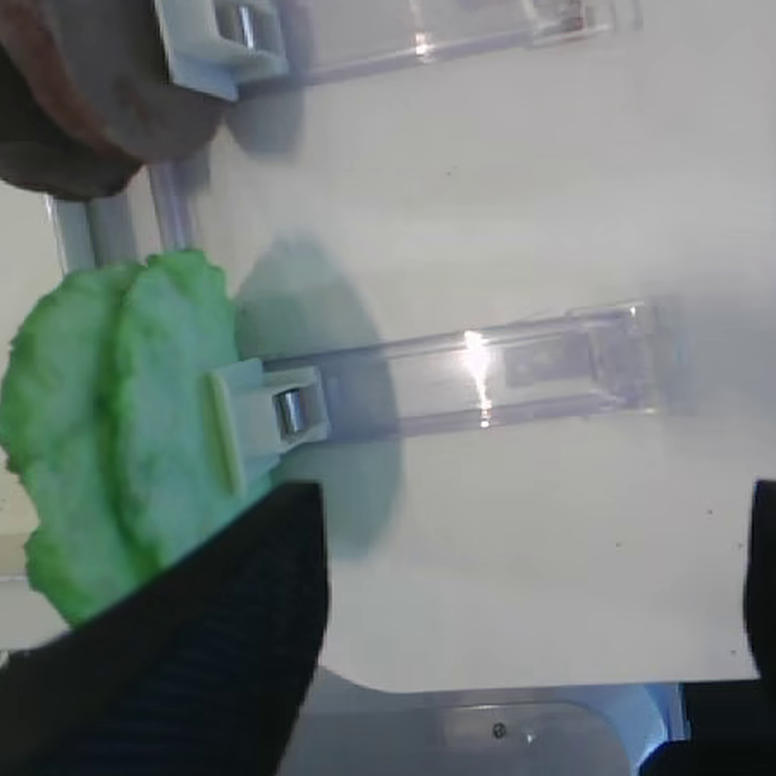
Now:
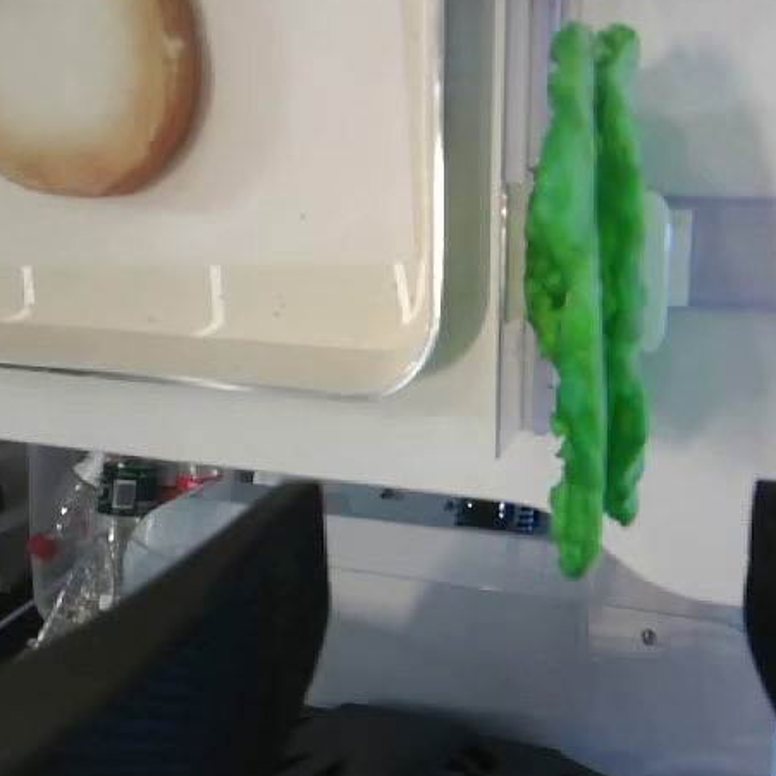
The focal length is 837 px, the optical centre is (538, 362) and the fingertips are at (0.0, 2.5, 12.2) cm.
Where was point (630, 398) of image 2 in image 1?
[152, 553]
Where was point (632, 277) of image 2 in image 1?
[123, 461]
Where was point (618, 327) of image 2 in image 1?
[122, 503]
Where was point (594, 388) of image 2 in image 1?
[64, 560]
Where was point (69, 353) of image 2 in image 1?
out of view
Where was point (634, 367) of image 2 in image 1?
[147, 530]
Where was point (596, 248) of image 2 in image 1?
[85, 445]
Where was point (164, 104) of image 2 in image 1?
out of view
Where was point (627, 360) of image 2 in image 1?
[136, 527]
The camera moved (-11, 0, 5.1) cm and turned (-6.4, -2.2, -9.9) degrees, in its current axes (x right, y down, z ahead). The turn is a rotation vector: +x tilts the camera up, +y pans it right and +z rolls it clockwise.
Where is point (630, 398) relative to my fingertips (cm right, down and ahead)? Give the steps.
Same point in image 1: (152, 553)
Lens distortion: small
Without the rotation = (152, 553) rotated by (6.4, 2.2, 9.9) degrees = (177, 391)
Parallax in x = 177 - 630 = -453 px
Pixels from centre = 177 - 538 = -361 px
Depth = (focal length × move right - pixels from centre × move ahead) / parallax = (837 × (-11) - (-361) × 5.1) / (-453) = (-9207 - (-1841.1)) / (-453) = -7365.9 / (-453) = 16.3 cm
Right of the camera = (x - centre x) × depth / focal length = (630 - 538) × 16.3 / 837 = 1.8 cm
Down from the camera = (y - centre y) × depth / focal length = (398 - 362) × 16.3 / 837 = 0.7 cm
From the fingertips = (right, down, depth) - fingertips = (1.8, 0.7, 16.3) - (0.0, 2.5, 12.2) = (1.8, -1.8, 4.1) cm
If I closed now, would that point be between the fingertips? no
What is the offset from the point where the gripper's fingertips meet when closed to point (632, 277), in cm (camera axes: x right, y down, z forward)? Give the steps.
Same point in image 1: (123, 461)
Lens distortion: small
Without the rotation = (123, 461) rotated by (6.4, 2.2, 9.9) degrees = (160, 298)
Parallax in x = 160 - 632 = -472 px
Pixels from centre = 160 - 538 = -378 px
Depth = (focal length × move right - pixels from centre × move ahead) / parallax = (837 × (-11) - (-378) × 5.1) / (-472) = (-9207 - (-1927.8)) / (-472) = -7279.2 / (-472) = 15.4 cm
Right of the camera = (x - centre x) × depth / focal length = (632 - 538) × 15.4 / 837 = 1.7 cm
Down from the camera = (y - centre y) × depth / focal length = (277 - 362) × 15.4 / 837 = -1.6 cm
From the fingertips = (right, down, depth) - fingertips = (1.7, -1.6, 15.4) - (0.0, 2.5, 12.2) = (1.7, -4.1, 3.2) cm
If I closed now, would that point be between the fingertips? no
